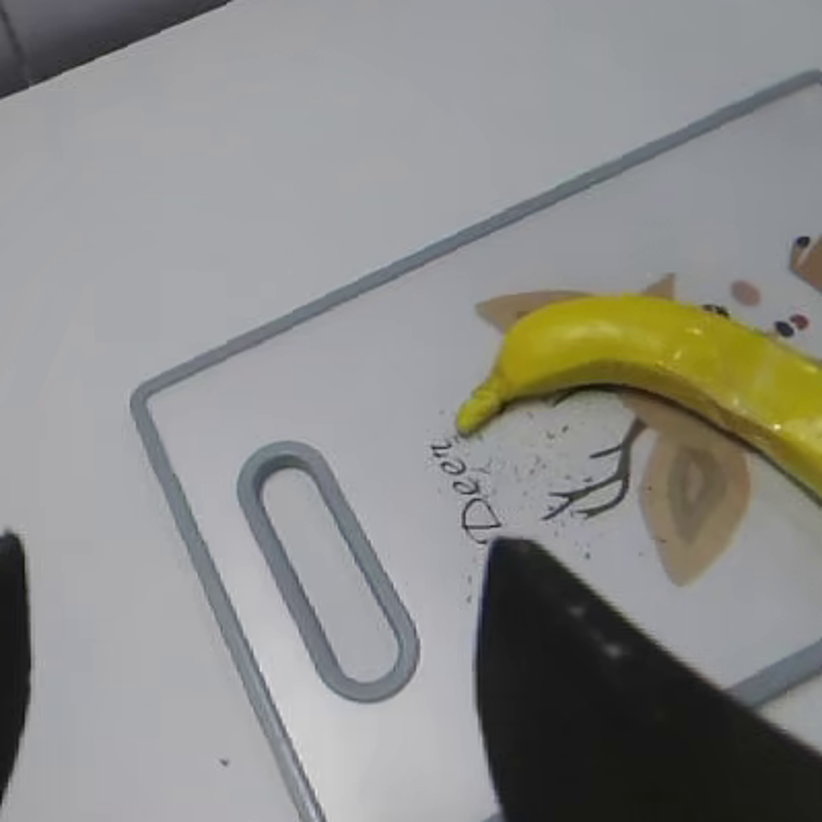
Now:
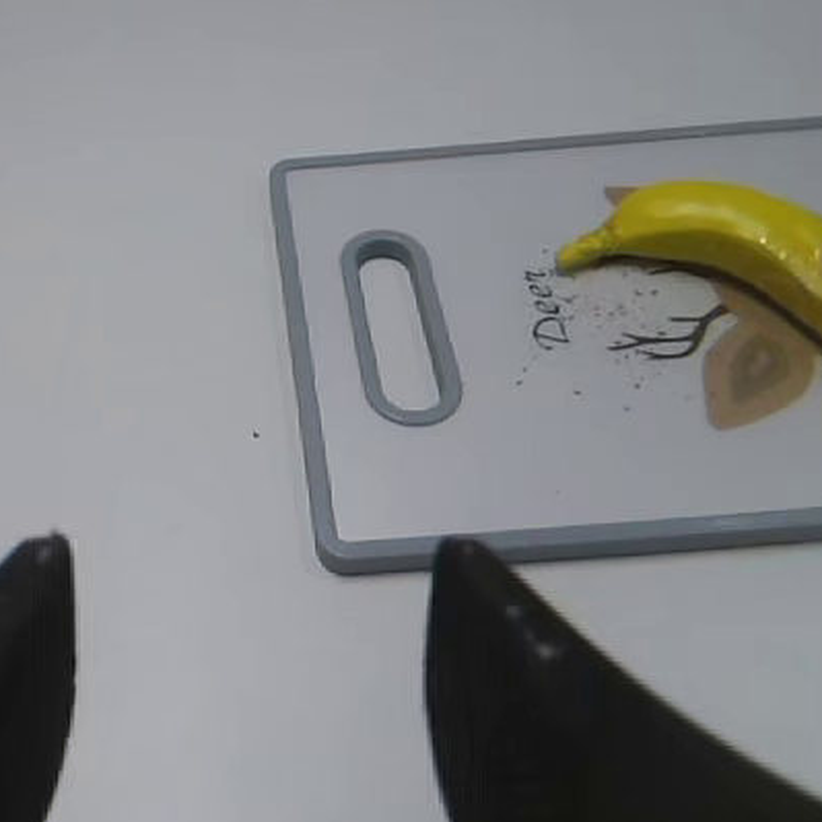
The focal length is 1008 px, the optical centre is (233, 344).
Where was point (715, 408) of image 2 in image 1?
[670, 558]
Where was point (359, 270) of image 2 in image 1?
[263, 501]
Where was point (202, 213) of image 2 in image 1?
[75, 480]
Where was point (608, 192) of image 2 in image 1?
[481, 310]
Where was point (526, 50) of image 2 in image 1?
[339, 147]
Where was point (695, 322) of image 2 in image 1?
[616, 452]
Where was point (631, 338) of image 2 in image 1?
[560, 498]
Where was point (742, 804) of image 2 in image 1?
on the gripper
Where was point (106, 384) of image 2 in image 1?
[47, 750]
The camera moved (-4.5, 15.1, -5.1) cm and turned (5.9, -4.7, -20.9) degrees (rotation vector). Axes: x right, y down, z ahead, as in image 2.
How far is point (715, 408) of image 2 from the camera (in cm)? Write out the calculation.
Match in image 1: (670, 558)
Lens distortion: small
With the camera's turn undone = (670, 558) rotated by (-5.9, 4.7, 20.9) degrees = (654, 848)
Shift in y = 848 − 408 = 440 px
Pixels from centre = 848 − 344 = 504 px
Depth = (focal length × move down − pixels from centre × move ahead) ÷ shift = (1008 × 15.1 − 504 × (-5.1)) ÷ 440 = (15220.8 − (-2570.4)) ÷ 440 = 17791.2 ÷ 440 = 40.4 cm
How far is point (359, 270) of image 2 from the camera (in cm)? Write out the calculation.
Match in image 1: (263, 501)
Lens distortion: small
With the camera's turn undone = (263, 501) rotated by (-5.9, 4.7, 20.9) degrees = (267, 623)
Shift in y = 623 − 270 = 353 px
Pixels from centre = 623 − 344 = 279 px
Depth = (focal length × move down − pixels from centre × move ahead) ÷ shift = (1008 × 15.1 − 279 × (-5.1)) ÷ 353 = (15220.8 − (-1422.9)) ÷ 353 = 16643.7 ÷ 353 = 47.1 cm
